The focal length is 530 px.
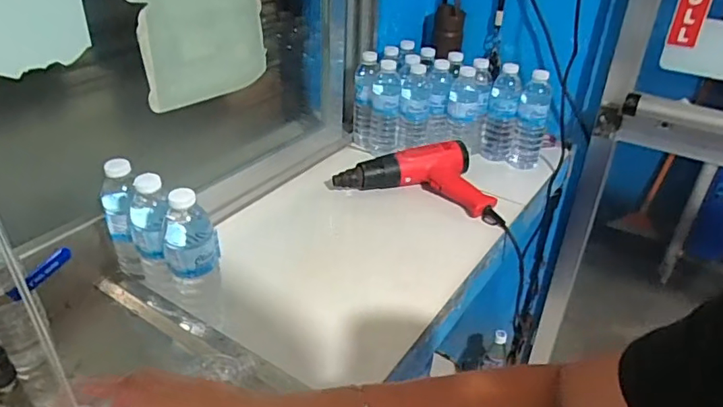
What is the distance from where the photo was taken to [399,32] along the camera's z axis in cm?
120.4

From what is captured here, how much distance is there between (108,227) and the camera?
709 mm

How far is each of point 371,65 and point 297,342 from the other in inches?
24.38

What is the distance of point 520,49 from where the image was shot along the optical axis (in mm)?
1128

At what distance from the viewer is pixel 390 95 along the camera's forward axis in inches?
42.17

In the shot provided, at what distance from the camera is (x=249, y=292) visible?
0.76m

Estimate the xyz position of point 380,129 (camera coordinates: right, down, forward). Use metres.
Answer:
(0.040, -0.155, 1.108)

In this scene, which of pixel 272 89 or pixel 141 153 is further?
pixel 272 89

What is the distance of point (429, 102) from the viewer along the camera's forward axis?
1066 mm

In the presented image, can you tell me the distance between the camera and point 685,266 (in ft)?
6.84

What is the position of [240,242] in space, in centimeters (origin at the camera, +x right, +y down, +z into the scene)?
(-19.7, 6.4, 86.6)

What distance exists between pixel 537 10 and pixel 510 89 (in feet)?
0.62

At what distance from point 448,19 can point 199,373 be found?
91.7 cm

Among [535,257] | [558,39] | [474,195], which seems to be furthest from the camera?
[535,257]

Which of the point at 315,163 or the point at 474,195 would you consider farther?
the point at 315,163

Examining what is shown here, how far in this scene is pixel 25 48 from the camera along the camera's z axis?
2.012 feet

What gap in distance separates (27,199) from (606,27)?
1104mm

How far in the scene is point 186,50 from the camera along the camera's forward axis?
788mm

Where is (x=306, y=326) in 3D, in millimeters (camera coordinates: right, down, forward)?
(-76, 171, 737)

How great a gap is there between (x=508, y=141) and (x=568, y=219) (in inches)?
11.44

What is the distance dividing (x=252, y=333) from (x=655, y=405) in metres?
0.51

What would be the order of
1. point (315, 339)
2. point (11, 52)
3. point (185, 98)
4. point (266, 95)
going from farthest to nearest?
1. point (266, 95)
2. point (185, 98)
3. point (315, 339)
4. point (11, 52)

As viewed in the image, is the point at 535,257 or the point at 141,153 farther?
the point at 535,257
